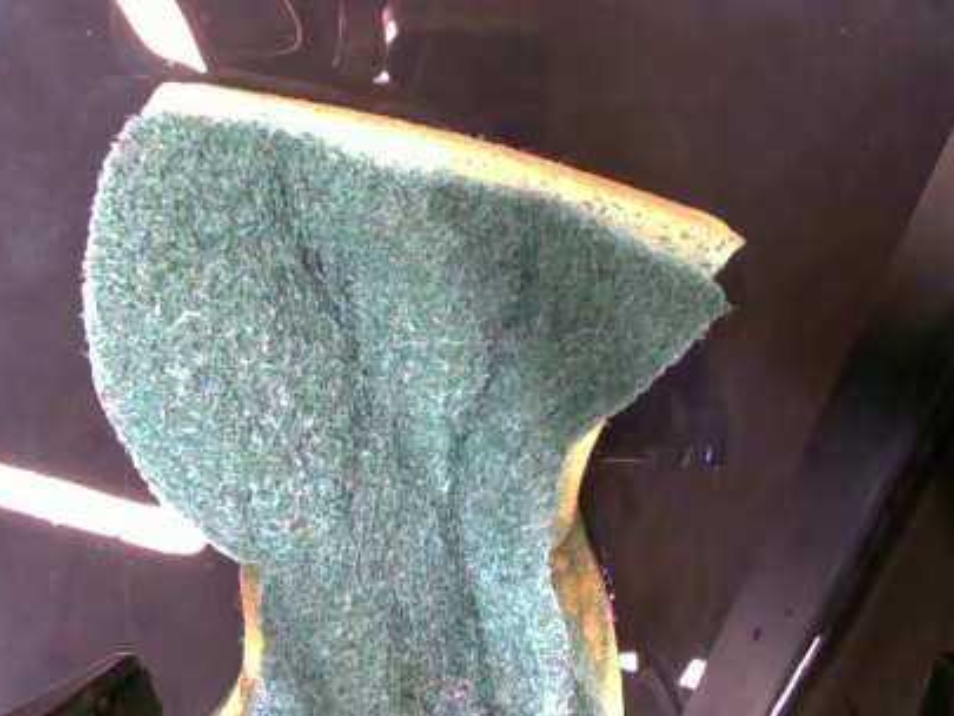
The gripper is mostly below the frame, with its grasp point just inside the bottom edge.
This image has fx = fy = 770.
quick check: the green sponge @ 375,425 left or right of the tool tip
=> Left
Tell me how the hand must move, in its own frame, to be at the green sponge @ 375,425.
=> 0.7 inches to the left, 1.4 inches up and 0.3 inches forward
